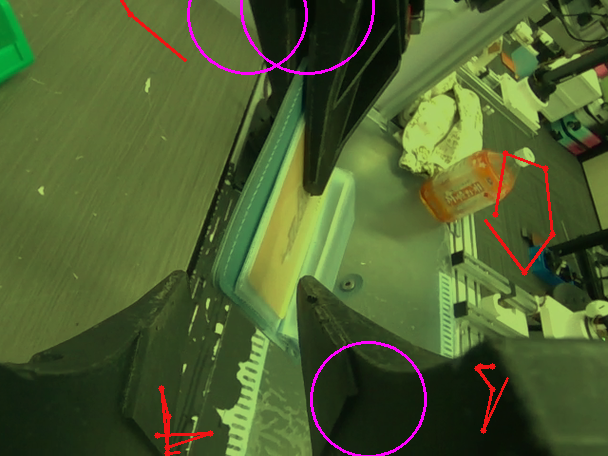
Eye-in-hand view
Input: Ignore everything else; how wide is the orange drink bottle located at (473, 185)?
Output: 0.100 m
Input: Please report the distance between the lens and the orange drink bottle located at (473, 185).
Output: 0.765 m
